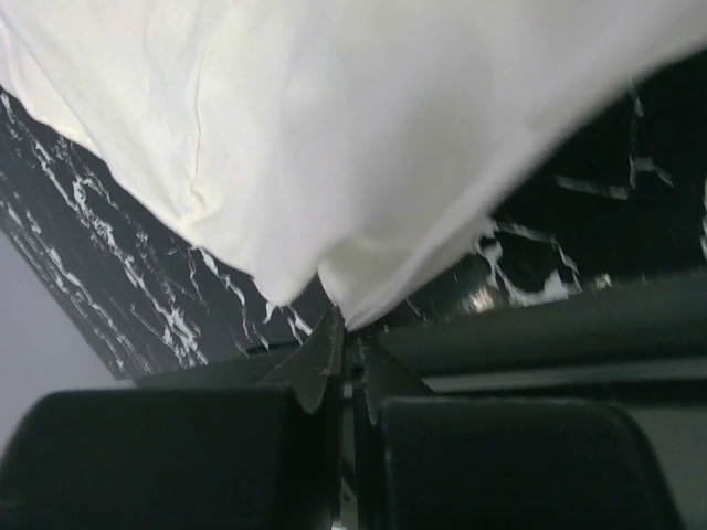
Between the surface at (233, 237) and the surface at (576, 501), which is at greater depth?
the surface at (233, 237)
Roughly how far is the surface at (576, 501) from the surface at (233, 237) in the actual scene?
roughly 197 mm
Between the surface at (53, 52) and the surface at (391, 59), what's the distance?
roughly 195 mm
